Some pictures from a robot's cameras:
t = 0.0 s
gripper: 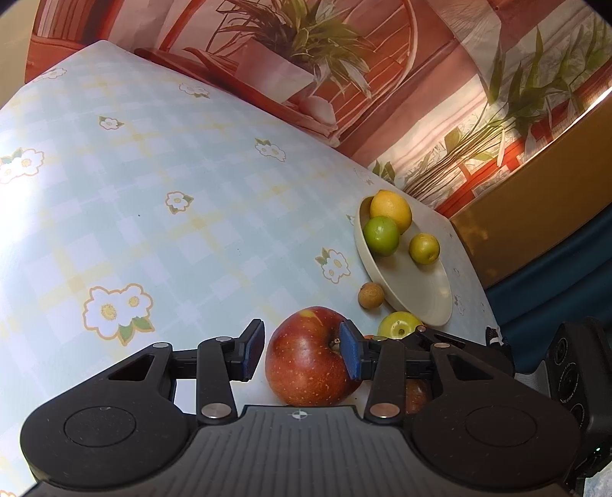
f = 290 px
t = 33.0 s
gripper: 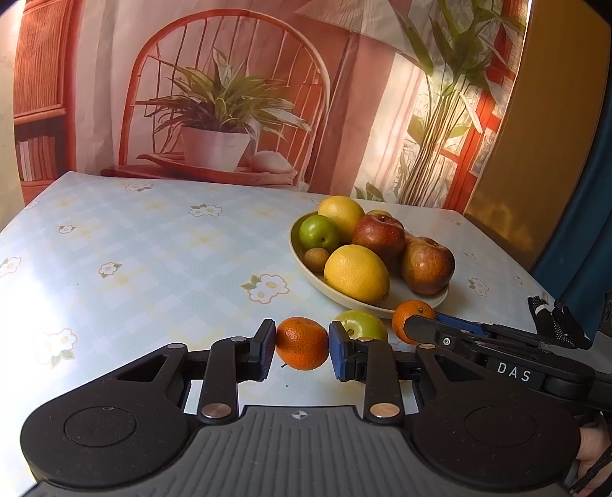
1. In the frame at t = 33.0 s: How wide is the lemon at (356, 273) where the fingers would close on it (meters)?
About 0.062 m.
